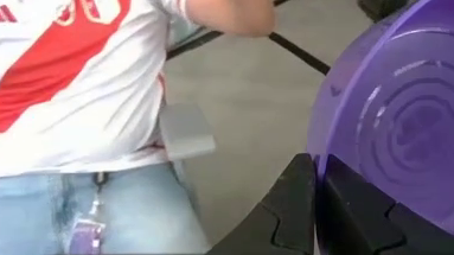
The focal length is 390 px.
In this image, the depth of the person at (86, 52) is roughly 0.7 m.
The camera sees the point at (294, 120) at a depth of 1.8 m.
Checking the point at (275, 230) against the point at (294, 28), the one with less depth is the point at (275, 230).
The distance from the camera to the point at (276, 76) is 2.0 m.
